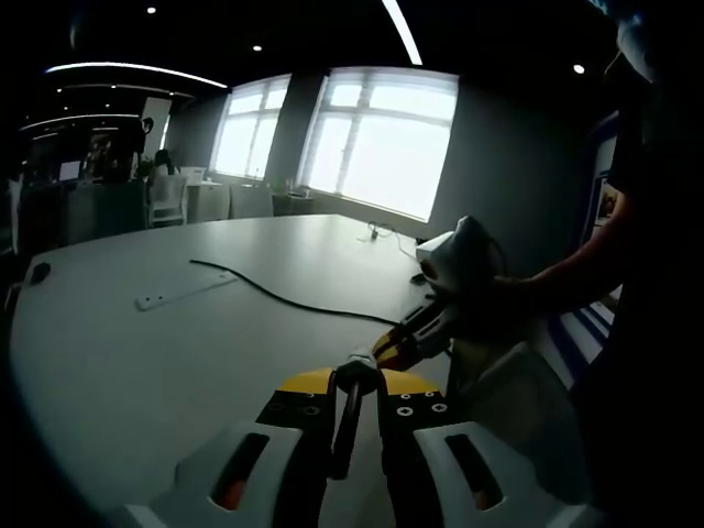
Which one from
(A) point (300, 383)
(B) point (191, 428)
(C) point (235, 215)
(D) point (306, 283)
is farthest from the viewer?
(C) point (235, 215)

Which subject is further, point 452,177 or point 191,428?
point 452,177

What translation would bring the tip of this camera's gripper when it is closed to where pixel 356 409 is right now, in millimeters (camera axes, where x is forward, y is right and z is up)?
(-21, -3, -9)

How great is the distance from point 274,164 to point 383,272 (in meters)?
3.05

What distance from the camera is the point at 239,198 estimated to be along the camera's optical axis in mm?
1668

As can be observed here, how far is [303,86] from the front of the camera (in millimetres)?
2735

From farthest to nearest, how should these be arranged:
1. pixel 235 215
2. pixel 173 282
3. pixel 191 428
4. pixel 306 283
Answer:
pixel 235 215, pixel 306 283, pixel 173 282, pixel 191 428

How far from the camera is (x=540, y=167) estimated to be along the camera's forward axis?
160.5cm

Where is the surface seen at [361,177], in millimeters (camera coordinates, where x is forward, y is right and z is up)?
(2646, 64, 1058)

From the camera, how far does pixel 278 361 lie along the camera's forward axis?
0.36 m

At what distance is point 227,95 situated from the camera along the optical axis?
3.51 metres

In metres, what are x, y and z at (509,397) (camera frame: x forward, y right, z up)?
(0.261, 0.241, -0.206)

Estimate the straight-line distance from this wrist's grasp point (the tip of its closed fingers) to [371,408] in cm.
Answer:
24.9

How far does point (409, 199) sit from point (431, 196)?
25.0 centimetres

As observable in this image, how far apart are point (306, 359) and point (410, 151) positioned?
2.51 m

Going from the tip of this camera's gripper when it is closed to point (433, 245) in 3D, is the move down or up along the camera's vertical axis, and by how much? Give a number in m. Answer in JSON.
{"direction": "up", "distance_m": 0.080}

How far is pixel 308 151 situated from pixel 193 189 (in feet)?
6.19

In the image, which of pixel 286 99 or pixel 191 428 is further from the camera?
pixel 286 99

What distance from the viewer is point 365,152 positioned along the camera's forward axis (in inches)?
100.77

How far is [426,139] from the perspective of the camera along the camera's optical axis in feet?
7.22

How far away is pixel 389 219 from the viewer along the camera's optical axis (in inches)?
98.00

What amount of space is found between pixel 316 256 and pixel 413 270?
45.8 cm

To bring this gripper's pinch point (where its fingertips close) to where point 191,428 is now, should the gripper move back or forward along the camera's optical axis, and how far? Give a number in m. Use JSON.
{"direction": "forward", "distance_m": 0.067}

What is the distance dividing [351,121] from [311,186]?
103.4cm

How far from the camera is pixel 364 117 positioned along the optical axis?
8.122ft

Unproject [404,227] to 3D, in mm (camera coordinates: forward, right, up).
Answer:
(2432, 517, 416)
